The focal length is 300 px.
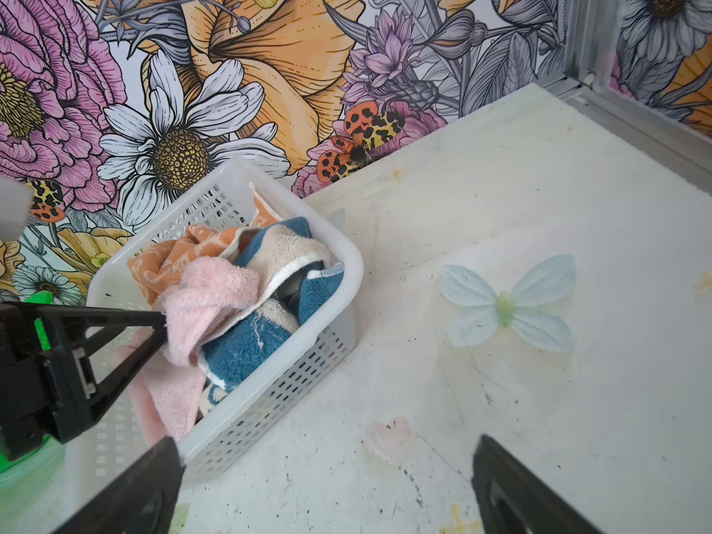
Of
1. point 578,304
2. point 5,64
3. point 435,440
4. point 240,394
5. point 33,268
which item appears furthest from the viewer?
point 33,268

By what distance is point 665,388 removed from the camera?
19.9 cm

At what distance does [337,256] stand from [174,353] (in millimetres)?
133

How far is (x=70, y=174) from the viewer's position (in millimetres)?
434

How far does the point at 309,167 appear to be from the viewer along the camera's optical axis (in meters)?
0.495

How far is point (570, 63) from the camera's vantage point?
44.7 centimetres

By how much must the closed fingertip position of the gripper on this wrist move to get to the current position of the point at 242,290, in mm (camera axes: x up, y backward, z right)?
(40, -100, -65)

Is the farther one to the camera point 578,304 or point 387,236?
point 387,236

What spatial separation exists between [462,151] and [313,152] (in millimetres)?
218

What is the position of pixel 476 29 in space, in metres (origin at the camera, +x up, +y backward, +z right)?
(0.280, -0.411, 0.148)

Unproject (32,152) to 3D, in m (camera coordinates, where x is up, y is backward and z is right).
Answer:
(0.161, -0.405, -0.484)

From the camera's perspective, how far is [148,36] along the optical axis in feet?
1.148

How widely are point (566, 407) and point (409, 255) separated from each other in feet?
0.589

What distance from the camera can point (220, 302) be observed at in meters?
0.186

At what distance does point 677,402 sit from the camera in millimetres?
193

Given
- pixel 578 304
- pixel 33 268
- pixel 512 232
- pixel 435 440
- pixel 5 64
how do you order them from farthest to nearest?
pixel 33 268 > pixel 5 64 > pixel 512 232 > pixel 578 304 > pixel 435 440

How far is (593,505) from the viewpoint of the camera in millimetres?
177

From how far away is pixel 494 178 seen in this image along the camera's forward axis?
35.6cm

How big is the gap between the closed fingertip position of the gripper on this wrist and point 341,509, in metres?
0.169

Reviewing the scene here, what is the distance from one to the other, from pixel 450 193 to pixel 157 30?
1.294 ft

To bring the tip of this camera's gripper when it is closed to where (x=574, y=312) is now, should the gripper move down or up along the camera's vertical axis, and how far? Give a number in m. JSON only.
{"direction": "up", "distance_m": 0.022}

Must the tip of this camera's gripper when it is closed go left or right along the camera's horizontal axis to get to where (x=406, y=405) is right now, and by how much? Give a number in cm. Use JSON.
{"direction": "right", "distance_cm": 5.1}

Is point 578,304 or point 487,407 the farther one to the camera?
point 578,304

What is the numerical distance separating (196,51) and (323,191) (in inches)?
9.13

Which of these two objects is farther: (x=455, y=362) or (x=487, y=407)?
(x=455, y=362)

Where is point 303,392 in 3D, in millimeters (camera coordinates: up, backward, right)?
(-110, -269, -50)

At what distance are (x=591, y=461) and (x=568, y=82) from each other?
438 mm
